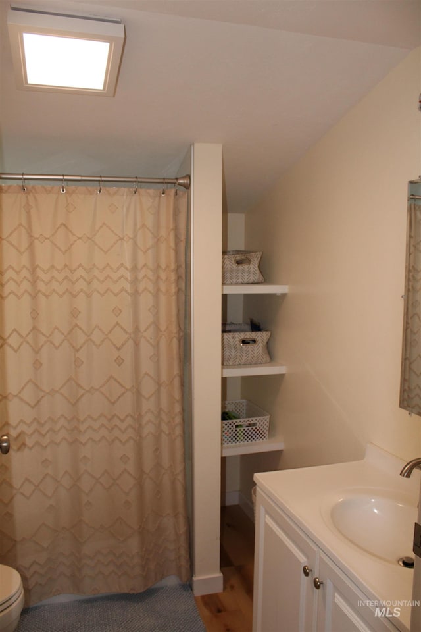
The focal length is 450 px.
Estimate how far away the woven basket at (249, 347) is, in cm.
255.7
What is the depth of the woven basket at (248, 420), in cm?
259.8
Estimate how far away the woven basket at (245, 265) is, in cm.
256.1
